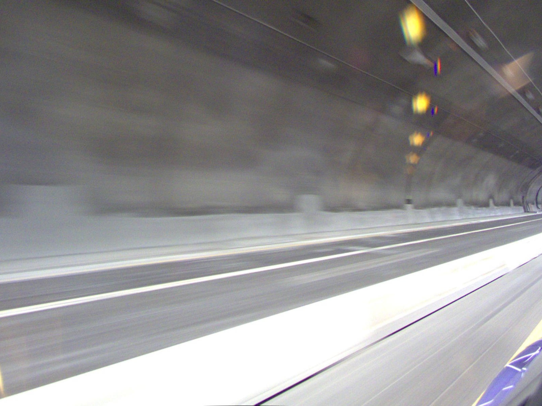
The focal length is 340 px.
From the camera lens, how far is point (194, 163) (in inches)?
417

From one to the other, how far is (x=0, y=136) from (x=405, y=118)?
1640 centimetres

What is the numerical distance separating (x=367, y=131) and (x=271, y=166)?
5800 millimetres

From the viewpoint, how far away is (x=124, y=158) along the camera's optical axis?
29.6 ft

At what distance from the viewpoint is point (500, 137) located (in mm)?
26789

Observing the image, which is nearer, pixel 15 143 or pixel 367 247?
pixel 15 143

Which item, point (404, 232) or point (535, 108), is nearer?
point (404, 232)

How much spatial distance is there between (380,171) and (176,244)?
12.8 m

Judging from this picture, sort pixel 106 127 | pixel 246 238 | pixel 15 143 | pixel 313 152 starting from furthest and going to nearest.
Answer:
pixel 313 152
pixel 246 238
pixel 106 127
pixel 15 143

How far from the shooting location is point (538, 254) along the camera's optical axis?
31.1 ft

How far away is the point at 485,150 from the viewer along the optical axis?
27472mm

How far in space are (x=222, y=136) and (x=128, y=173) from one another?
3.29 metres

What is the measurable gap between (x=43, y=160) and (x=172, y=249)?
3831mm

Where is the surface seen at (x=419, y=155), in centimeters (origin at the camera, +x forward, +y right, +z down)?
(2102, 895, -276)

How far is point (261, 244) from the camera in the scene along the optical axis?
1070 centimetres

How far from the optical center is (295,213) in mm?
13952

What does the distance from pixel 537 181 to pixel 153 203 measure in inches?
2307

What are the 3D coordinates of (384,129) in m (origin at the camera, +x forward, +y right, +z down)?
(16.86, 5.54, -3.48)

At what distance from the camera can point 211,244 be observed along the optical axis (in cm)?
1036

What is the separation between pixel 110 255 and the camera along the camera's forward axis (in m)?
8.08

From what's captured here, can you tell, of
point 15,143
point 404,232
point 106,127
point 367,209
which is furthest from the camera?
point 367,209

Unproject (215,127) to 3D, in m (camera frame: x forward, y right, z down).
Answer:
(10.71, -1.81, -2.34)

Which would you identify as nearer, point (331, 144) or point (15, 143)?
point (15, 143)
